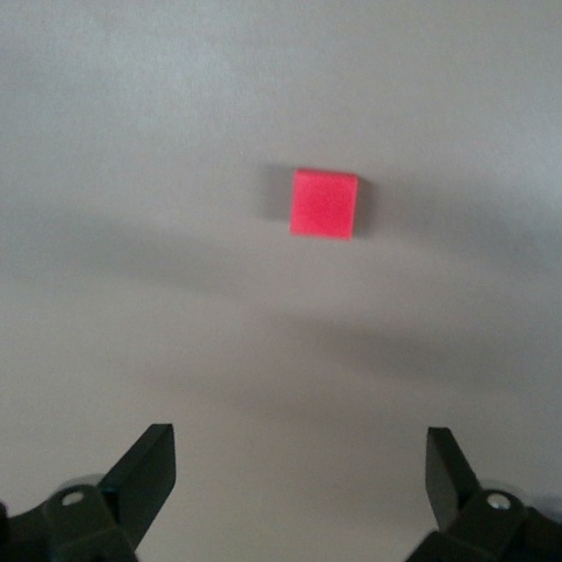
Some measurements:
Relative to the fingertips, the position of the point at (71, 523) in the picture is lower.
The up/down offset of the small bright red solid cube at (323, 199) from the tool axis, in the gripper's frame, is 0.10 m up.
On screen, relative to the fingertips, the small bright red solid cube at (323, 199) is higher.
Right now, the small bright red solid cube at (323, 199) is 0.15 m from the gripper tips.
